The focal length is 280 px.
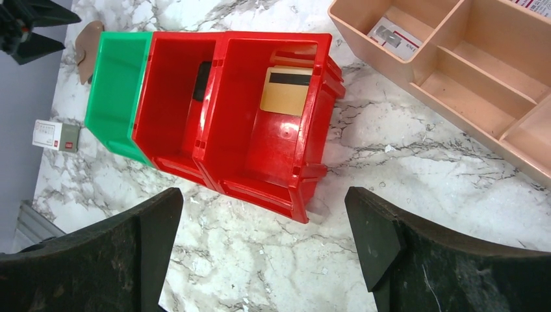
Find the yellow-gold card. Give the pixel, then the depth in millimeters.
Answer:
(286, 87), 339 millimeters

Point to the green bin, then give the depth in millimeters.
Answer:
[111,104], 436 millimeters

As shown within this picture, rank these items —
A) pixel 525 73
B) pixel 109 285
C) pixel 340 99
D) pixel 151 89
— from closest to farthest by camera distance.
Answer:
pixel 109 285 < pixel 525 73 < pixel 340 99 < pixel 151 89

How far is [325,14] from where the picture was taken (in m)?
0.330

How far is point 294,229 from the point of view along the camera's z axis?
33.1cm

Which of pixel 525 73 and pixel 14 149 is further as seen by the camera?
pixel 14 149

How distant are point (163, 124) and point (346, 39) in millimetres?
262

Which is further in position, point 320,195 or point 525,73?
point 320,195

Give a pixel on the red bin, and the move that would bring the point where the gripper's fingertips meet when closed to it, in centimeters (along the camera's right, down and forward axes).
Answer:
[253, 175], offset (-2.4, 0.4, 21.1)

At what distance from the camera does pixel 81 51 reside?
55.0 centimetres

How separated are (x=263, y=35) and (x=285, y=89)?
7.8 cm

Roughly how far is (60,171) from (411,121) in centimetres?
68.5

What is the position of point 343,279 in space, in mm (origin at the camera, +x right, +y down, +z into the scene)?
(70, 130, 300)

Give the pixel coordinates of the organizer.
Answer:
(468, 72)

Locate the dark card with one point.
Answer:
(201, 81)

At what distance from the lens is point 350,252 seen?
0.298 metres

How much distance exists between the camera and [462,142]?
0.257 meters

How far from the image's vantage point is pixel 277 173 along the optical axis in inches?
13.59

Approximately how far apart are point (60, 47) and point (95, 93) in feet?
0.678

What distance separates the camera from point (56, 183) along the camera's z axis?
605 mm

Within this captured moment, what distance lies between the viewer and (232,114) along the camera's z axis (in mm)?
324

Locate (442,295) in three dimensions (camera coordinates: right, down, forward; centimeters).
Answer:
(4.0, 3.3, 6.7)
